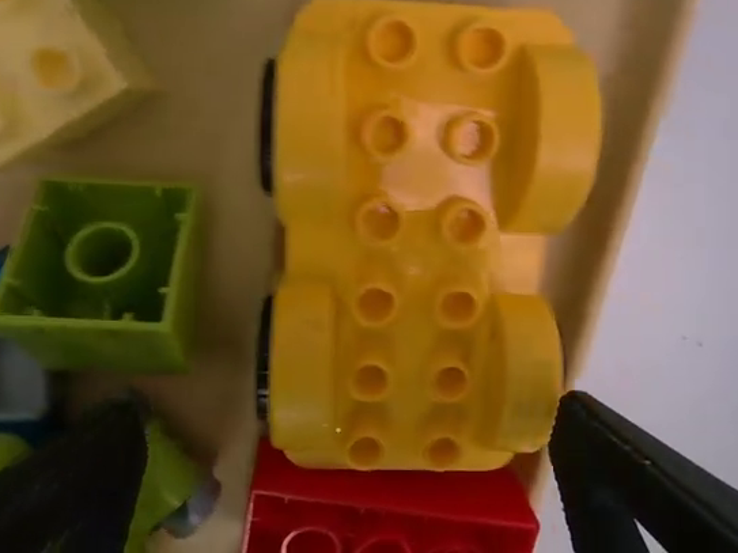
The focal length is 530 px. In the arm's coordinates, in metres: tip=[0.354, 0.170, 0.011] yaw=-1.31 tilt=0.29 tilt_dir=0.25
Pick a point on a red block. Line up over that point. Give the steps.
Red block: pixel (390, 512)
Going straight down, the gripper lands at: (349, 407)
Error right in the image ≈ 0.008 m
Error up in the image ≈ -0.029 m
Image right, in the arm's axes = (cos(yaw), sin(yaw)) = (cos(-1.31), sin(-1.31)) = (0.258, -0.966)
Image up, in the arm's axes = (-sin(yaw), cos(yaw)) = (0.966, 0.258)
Move = error right · image right + error up · image up = 0.008 · (0.258, -0.966) + (-0.029) · (0.966, 0.258) = (-0.026, -0.015) m
Goal = tip + move = (0.354, 0.170) + (-0.026, -0.015) = (0.328, 0.155) m
Distance to move = √((-0.026)² + (-0.015)²) = 0.030 m
Lined up already (within 0.02 m)? 0.030 ≥ 0.02, so no
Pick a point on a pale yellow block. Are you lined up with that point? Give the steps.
Pale yellow block: pixel (16, 36)
Going straight down, the gripper lands at: (349, 407)
Error right in the image ≈ -0.058 m
Error up in the image ≈ 0.068 m
Image right, in the arm's axes = (cos(yaw), sin(yaw)) = (cos(-1.31), sin(-1.31)) = (0.258, -0.966)
Image up, in the arm's axes = (-sin(yaw), cos(yaw)) = (0.966, 0.258)
Move = error right · image right + error up · image up = -0.058 · (0.258, -0.966) + 0.068 · (0.966, 0.258) = (0.051, 0.074) m
Goal = tip + move = (0.354, 0.170) + (0.051, 0.074) = (0.405, 0.244) m
Distance to move = √(0.051² + 0.074²) = 0.090 m
Lined up (within 0.02 m)? 0.090 ≥ 0.02, so no
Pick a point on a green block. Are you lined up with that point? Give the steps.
Green block: pixel (99, 276)
Going straight down, the gripper lands at: (349, 407)
Error right in the image ≈ -0.051 m
Error up in the image ≈ 0.023 m
Image right, in the arm's axes = (cos(yaw), sin(yaw)) = (cos(-1.31), sin(-1.31)) = (0.258, -0.966)
Image up, in the arm's axes = (-sin(yaw), cos(yaw)) = (0.966, 0.258)
Move = error right · image right + error up · image up = -0.051 · (0.258, -0.966) + 0.023 · (0.966, 0.258) = (0.009, 0.055) m
Goal = tip + move = (0.354, 0.170) + (0.009, 0.055) = (0.363, 0.225) m
Distance to move = √(0.009² + 0.055²) = 0.056 m
Lined up (within 0.02 m)? 0.056 ≥ 0.02, so no
